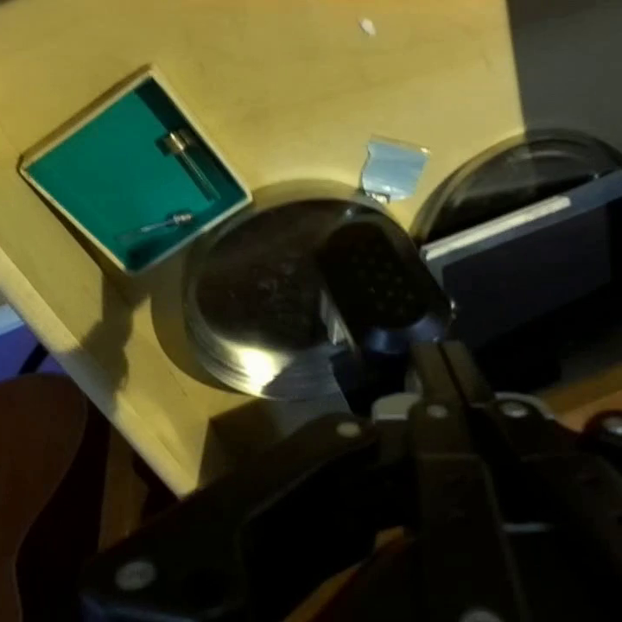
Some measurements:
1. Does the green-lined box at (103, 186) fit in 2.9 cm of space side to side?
No.
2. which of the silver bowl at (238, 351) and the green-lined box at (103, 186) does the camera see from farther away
The silver bowl is more distant.
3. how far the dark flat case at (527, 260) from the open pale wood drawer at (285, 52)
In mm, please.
Just about 156 mm.
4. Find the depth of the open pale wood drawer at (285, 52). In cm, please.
That's 28 cm.
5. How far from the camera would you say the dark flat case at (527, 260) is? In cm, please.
That's 32 cm.
